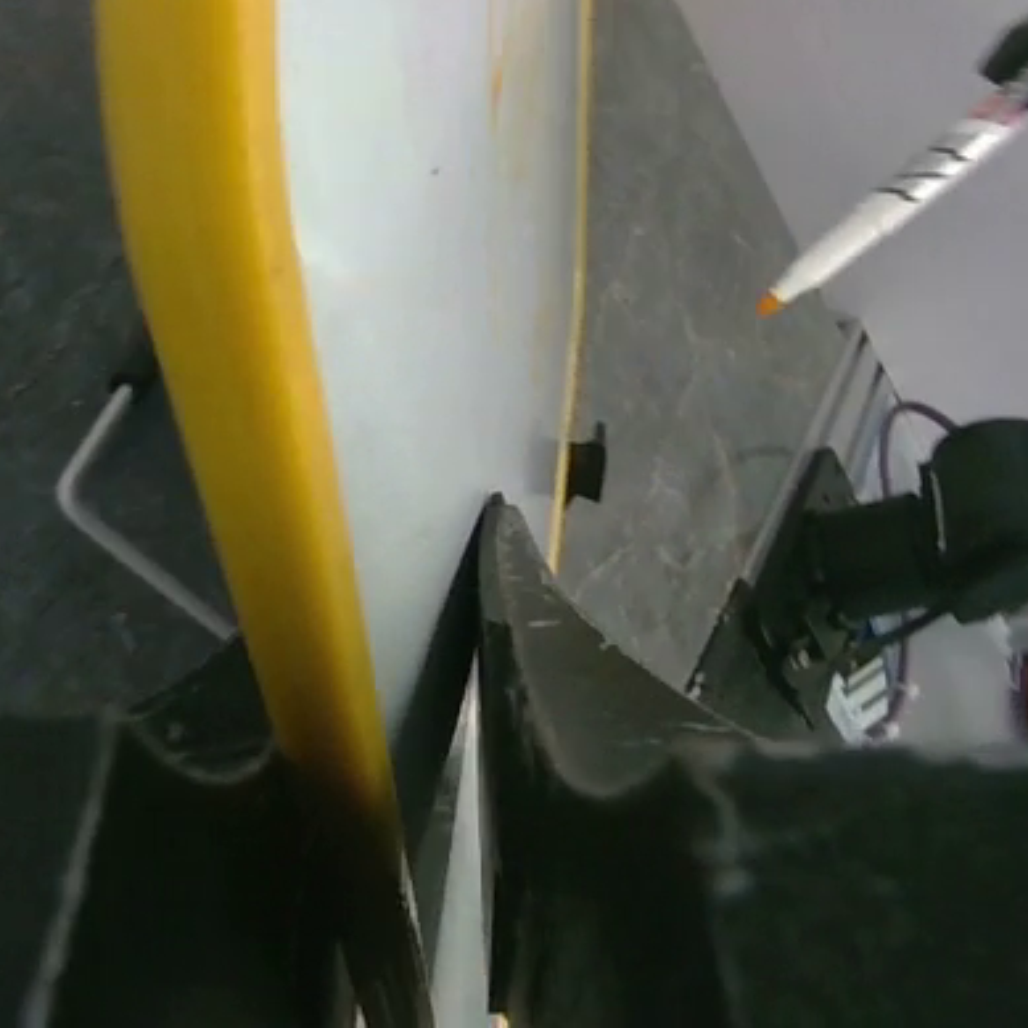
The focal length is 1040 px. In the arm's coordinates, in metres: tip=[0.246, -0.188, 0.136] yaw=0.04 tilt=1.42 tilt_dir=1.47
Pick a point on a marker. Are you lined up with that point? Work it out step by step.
Marker: pixel (955, 162)
Where the gripper would land if lowered straight down: (9, 683)
Offset right in the picture ≈ 0.134 m
Offset up in the picture ≈ 0.118 m
Picture right, in the arm's axes = (cos(yaw), sin(yaw)) = (cos(0.04), sin(0.04)) = (0.999, 0.040)
Picture up, in the arm's axes = (-sin(yaw), cos(yaw)) = (-0.040, 0.999)
Move = offset right · picture right + offset up · picture up = 0.134 · (0.999, 0.040) + 0.118 · (-0.040, 0.999) = (0.129, 0.123) m
New position = tip + move = (0.246, -0.188) + (0.129, 0.123) = (0.375, -0.065) m
Distance to move = √(0.129² + 0.123²) = 0.178 m
Lined up (within 0.02 m)? 0.178 ≥ 0.02, so no
